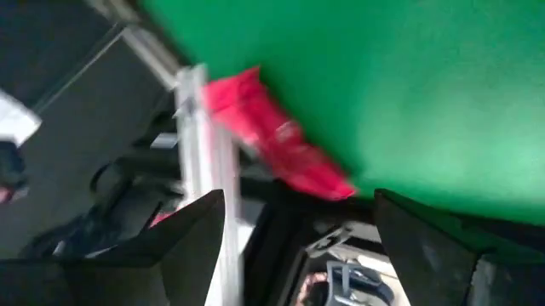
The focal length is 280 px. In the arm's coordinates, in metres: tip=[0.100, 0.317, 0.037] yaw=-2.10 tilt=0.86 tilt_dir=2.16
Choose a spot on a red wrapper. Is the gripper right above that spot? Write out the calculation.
Red wrapper: pixel (277, 144)
Going straight down, the gripper lands at: (335, 135)
Offset right in the image: about -0.021 m
Offset up in the image: about -0.004 m
Image right, in the arm's axes = (cos(yaw), sin(yaw)) = (cos(-2.10), sin(-2.10)) = (-0.505, -0.863)
Image up, in the arm's axes = (-sin(yaw), cos(yaw)) = (0.863, -0.505)
Move = offset right * image right + offset up * image up = -0.021 * (-0.505, -0.863) + (-0.004) * (0.863, -0.505) = (0.007, 0.020) m
New position = tip + move = (0.100, 0.317) + (0.007, 0.020) = (0.107, 0.337) m
Length of the move = sqrt(0.007^2 + 0.020^2) = 0.021 m
Lined up (within 0.02 m)? 0.021 >= 0.02, so no
